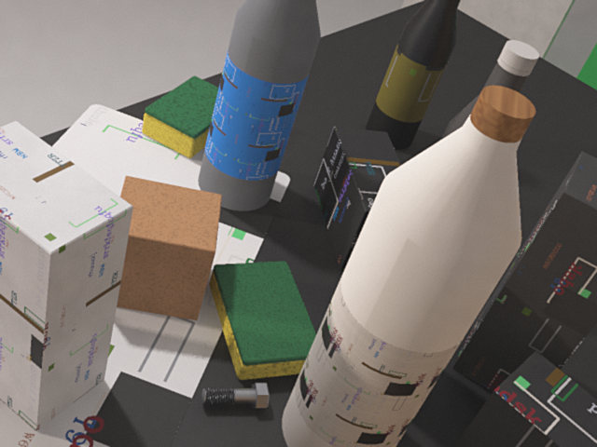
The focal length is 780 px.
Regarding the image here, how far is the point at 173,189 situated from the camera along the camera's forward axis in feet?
2.09

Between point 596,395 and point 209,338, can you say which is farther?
point 596,395

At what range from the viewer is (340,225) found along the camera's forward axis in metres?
0.75

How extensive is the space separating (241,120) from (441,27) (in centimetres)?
26.9

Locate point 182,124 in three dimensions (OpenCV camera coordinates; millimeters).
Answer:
(-119, -102, 795)

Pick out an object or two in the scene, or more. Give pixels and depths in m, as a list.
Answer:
- box (168,248): 0.594 m
- bottle (414,282): 0.440 m

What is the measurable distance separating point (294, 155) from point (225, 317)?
275mm

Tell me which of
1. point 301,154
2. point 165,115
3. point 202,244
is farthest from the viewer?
point 301,154

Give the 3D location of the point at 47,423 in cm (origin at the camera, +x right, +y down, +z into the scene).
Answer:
(-17.6, 14.0, 54.5)

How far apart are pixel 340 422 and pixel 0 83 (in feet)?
6.52

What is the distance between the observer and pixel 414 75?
0.86 meters

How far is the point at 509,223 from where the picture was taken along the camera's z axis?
431 millimetres

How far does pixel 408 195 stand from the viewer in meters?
0.43

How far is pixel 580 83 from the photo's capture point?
120.7 cm

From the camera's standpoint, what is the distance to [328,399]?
20.73 inches

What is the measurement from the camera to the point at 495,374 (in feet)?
2.19

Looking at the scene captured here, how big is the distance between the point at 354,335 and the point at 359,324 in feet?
0.04

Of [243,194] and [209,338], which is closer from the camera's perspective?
[209,338]
